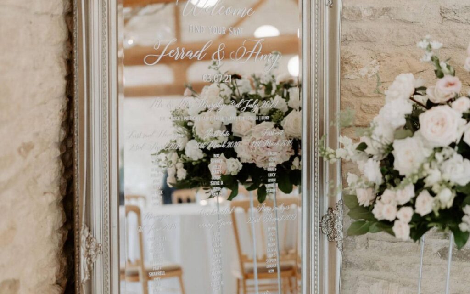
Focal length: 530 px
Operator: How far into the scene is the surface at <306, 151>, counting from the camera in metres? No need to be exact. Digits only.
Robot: 1.9
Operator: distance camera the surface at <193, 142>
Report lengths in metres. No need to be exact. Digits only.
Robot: 1.8
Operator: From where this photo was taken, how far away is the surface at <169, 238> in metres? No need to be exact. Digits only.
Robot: 1.8
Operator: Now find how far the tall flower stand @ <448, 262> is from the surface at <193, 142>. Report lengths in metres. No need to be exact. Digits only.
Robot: 1.0
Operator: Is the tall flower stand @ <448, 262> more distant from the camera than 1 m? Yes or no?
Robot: Yes.
